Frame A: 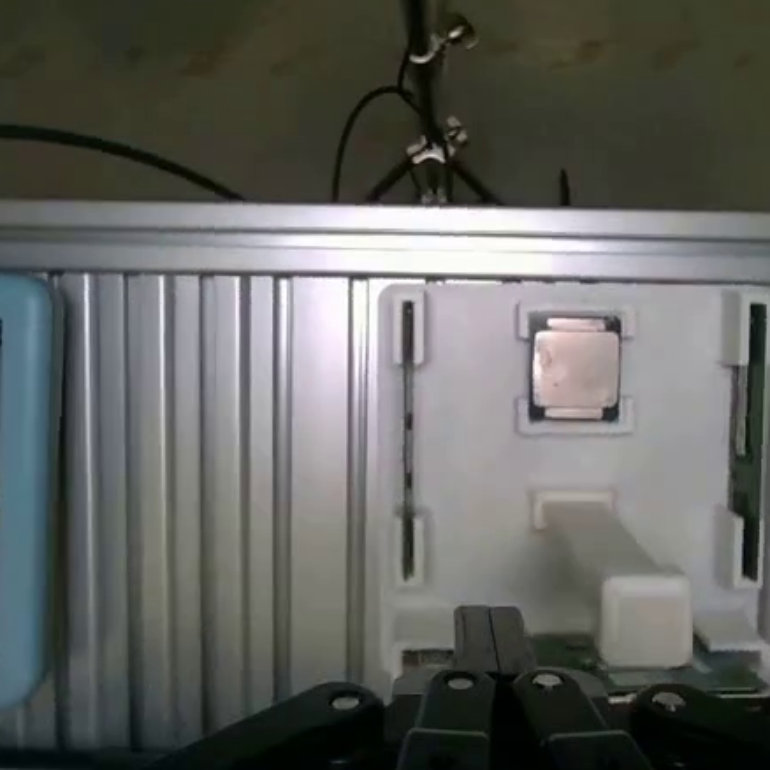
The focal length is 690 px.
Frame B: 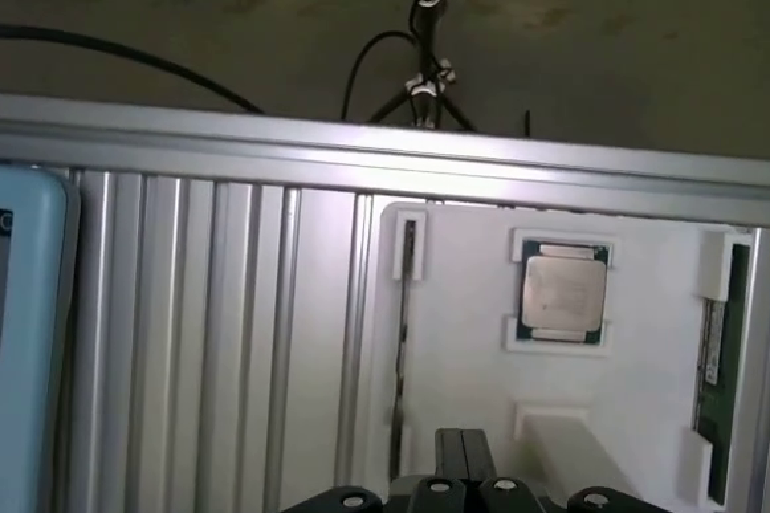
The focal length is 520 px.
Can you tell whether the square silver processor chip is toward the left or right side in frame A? right
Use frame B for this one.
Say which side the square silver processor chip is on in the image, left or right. right
